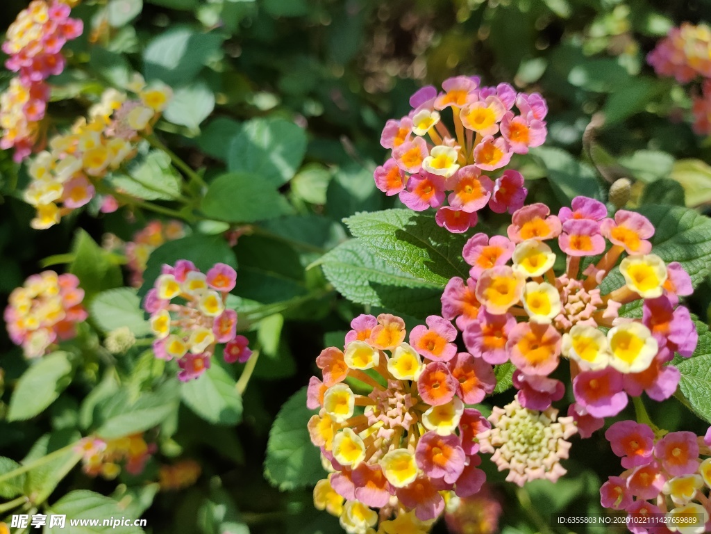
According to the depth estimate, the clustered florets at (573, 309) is 4.2 inches from the camera.
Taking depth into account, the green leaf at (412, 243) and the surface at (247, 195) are 1.9 inches apart.
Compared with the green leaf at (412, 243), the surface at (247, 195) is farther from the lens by 1.1 inches.
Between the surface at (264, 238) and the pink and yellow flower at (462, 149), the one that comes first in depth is the pink and yellow flower at (462, 149).
